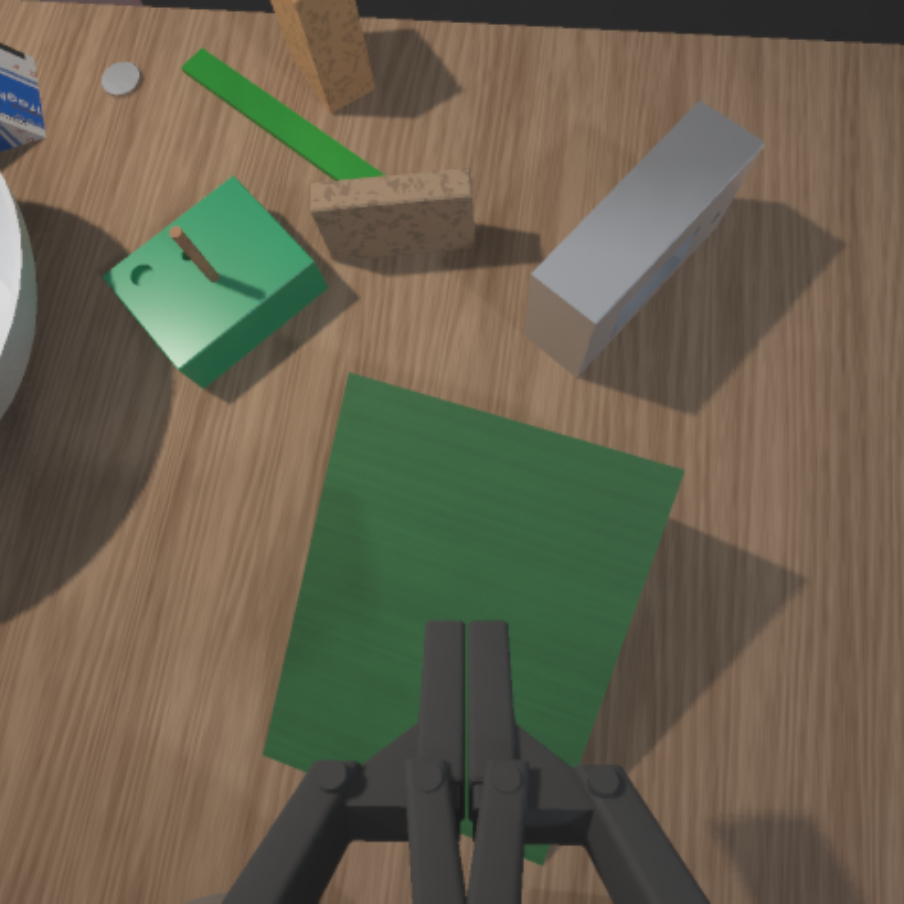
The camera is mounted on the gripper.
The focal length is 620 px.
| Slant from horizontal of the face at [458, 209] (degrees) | 90 |
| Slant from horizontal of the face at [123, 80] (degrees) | 1 |
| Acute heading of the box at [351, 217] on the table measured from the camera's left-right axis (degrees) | 3 |
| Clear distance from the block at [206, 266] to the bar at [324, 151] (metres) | 0.032 |
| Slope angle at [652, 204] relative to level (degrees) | 0 |
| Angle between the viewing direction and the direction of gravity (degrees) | 15 |
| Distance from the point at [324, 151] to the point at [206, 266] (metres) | 0.083 |
